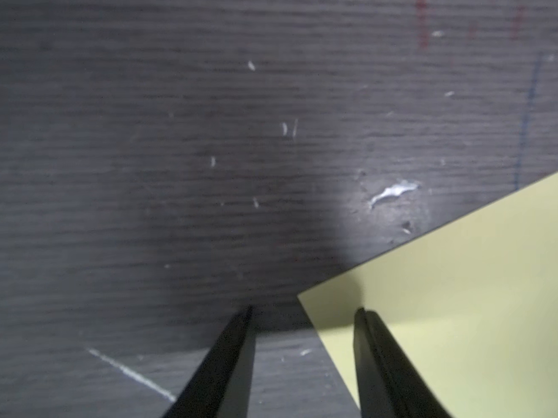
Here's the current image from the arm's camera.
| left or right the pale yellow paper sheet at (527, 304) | Right. |
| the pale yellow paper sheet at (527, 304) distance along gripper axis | 10 mm. |
